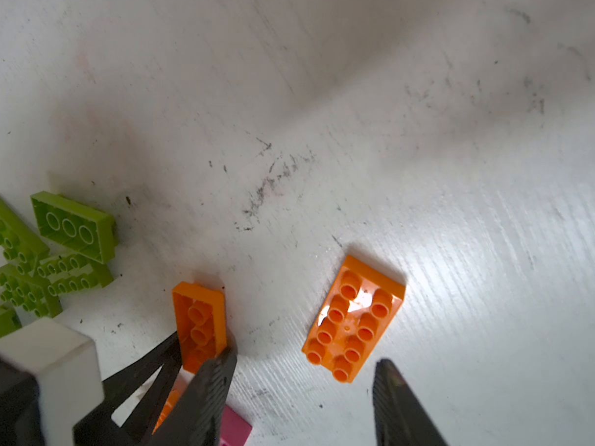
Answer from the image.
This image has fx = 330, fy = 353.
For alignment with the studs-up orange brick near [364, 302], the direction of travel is right.
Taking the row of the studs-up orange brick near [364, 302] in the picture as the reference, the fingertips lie below it.
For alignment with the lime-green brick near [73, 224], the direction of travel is left.
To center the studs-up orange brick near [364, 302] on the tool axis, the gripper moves 3.1 cm to the right and 2.8 cm down.
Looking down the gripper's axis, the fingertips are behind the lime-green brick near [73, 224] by 12.4 cm.
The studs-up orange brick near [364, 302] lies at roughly 16.1 cm from the camera.
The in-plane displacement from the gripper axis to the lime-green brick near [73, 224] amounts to 15.1 cm to the left and 2.6 cm down.
